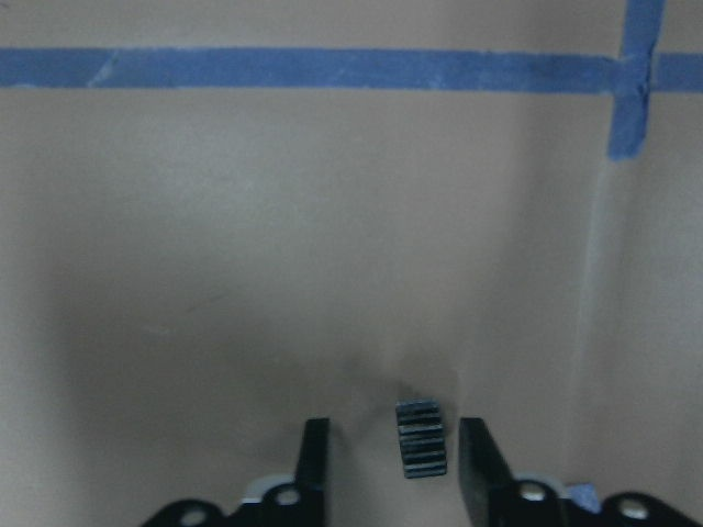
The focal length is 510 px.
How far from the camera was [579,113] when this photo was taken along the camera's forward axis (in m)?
0.137

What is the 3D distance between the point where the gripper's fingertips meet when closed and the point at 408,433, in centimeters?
1.3

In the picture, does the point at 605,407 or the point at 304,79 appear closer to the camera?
the point at 304,79

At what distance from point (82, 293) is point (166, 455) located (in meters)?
0.057

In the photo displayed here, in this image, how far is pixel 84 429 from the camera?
15.9 cm

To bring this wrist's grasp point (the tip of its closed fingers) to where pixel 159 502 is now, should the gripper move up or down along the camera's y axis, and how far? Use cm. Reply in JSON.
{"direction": "down", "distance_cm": 2.0}

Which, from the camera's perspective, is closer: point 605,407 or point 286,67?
point 286,67

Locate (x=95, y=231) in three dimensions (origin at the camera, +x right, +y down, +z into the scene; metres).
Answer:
(-0.074, -0.009, 0.144)

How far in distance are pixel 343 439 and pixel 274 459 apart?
0.023 m

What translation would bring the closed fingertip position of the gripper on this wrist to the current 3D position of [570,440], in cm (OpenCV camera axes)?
(5.6, -0.2, 0.0)

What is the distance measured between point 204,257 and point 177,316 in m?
0.020

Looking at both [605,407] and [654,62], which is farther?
[605,407]

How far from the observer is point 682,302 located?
15.0cm

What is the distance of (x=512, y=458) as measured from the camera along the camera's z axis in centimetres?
16.2

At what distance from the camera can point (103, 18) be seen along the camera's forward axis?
13.1 centimetres

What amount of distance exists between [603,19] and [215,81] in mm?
102

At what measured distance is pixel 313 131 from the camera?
0.137m

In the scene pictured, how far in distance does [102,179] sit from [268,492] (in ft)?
0.308

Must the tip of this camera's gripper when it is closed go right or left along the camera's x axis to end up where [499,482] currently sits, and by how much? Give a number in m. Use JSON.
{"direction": "right", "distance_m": 0.021}

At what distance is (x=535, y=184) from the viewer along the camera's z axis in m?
0.141

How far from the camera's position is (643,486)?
165mm

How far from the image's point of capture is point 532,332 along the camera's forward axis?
0.498 ft

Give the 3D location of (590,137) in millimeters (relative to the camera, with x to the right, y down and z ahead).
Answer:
(64, -34, 138)

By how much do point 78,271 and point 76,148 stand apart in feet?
0.115

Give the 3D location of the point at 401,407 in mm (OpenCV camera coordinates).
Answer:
(14, 44, 156)
